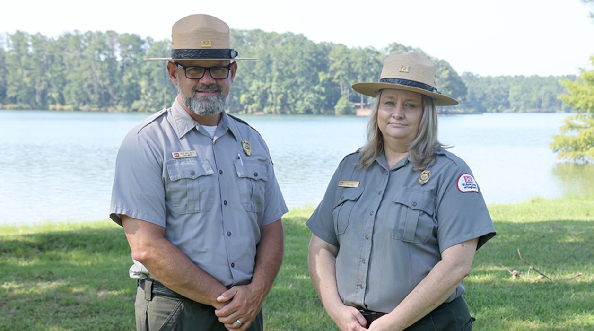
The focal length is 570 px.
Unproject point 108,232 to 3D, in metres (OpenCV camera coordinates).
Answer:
(-2.78, 0.99, 8.41)

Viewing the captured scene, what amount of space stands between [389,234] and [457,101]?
887mm

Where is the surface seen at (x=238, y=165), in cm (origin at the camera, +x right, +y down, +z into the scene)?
(-30, 0, 293)

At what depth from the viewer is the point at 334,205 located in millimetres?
2918

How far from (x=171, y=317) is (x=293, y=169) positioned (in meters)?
21.3

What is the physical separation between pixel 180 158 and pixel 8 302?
11.0 feet

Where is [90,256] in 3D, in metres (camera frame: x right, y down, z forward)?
(-2.67, 1.18, 7.39)

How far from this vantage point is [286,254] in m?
6.82

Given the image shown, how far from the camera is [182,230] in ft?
8.98

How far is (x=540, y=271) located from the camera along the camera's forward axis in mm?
5895

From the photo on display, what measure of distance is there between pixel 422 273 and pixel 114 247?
20.3 ft

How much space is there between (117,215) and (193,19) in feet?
3.48

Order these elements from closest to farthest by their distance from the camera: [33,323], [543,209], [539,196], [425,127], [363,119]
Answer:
[425,127] → [33,323] → [543,209] → [539,196] → [363,119]

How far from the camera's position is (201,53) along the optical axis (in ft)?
9.31

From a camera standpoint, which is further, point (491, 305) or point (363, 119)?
point (363, 119)

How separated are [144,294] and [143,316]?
4.1 inches

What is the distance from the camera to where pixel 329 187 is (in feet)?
9.81

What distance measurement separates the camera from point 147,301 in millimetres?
2785

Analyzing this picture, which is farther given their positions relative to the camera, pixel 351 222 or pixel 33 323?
pixel 33 323

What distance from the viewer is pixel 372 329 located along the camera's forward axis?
8.43ft

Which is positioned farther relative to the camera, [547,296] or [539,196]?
[539,196]

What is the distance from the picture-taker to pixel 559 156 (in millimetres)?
30672

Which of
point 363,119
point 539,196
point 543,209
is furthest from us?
point 363,119
